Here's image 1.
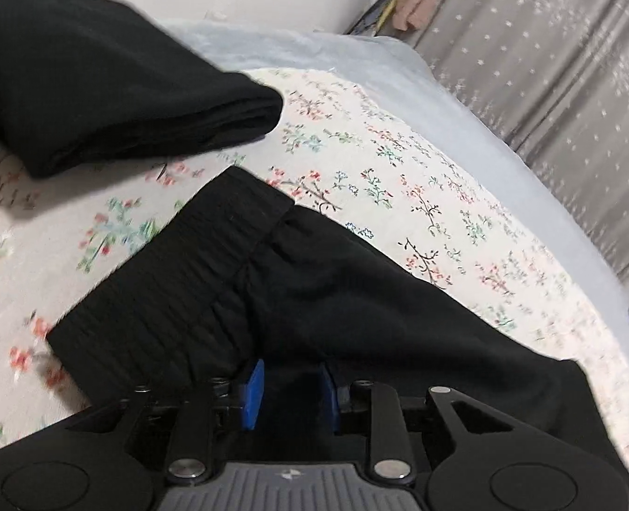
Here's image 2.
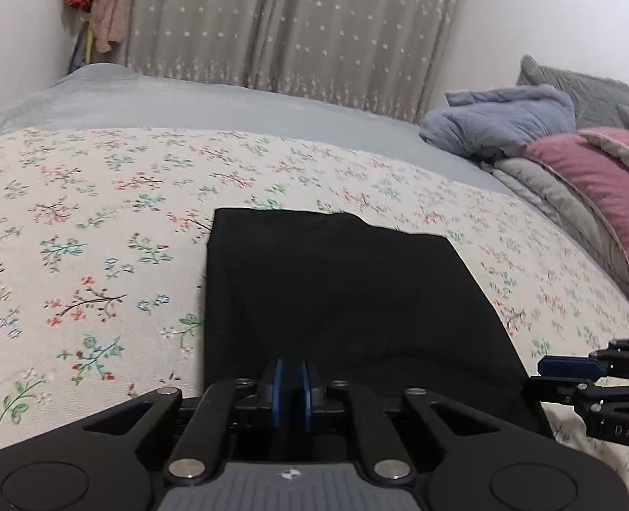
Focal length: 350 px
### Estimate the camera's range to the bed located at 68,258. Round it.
The depth is 21 cm.

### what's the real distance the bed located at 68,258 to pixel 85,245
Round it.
Around 2 cm, point to point.

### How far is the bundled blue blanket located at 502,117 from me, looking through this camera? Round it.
Roughly 99 cm.

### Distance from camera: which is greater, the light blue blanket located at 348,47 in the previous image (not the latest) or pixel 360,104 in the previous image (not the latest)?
The light blue blanket located at 348,47 in the previous image (not the latest) sits farther back.

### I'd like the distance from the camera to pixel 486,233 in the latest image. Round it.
47 cm.

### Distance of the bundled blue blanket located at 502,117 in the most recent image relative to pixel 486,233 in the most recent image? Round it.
roughly 79 cm

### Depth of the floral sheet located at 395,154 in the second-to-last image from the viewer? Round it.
Looks like 36 cm.

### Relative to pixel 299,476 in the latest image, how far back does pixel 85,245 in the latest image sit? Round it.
About 17 cm.

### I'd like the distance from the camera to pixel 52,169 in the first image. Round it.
Roughly 12 cm.

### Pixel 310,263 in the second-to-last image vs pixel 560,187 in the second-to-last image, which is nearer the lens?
Pixel 310,263 in the second-to-last image, it seems.

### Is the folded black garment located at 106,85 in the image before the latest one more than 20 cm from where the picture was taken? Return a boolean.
False

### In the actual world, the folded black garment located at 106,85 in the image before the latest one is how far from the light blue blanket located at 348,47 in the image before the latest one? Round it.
Just about 74 cm.

